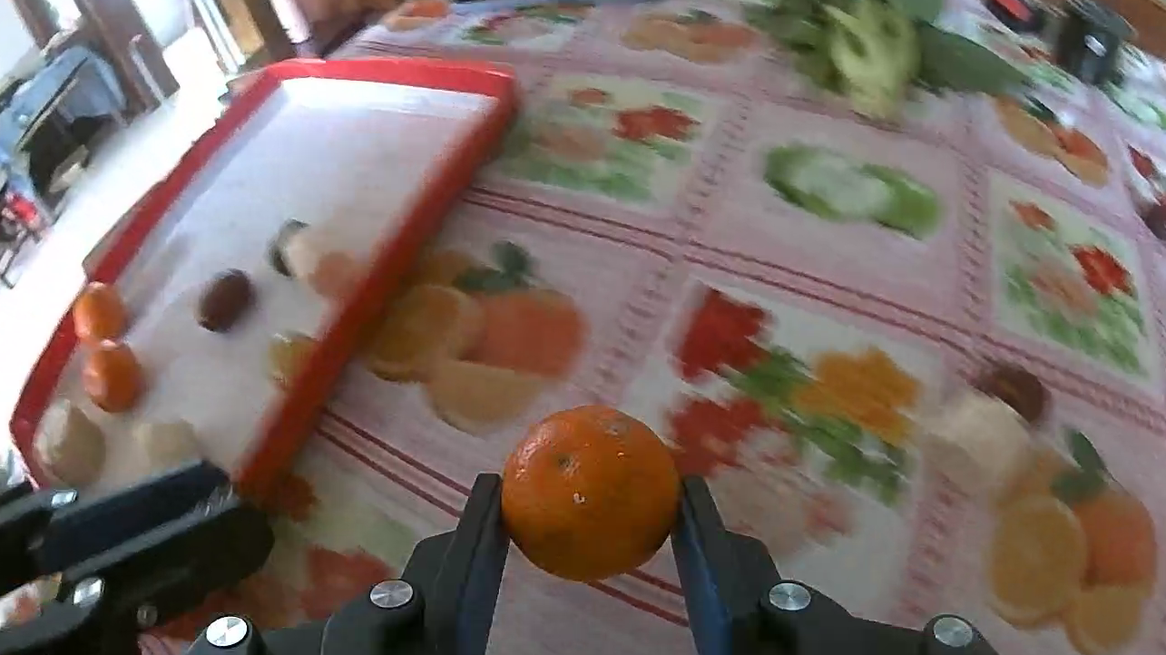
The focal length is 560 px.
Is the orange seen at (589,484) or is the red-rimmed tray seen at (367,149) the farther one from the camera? red-rimmed tray
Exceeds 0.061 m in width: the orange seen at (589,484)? no
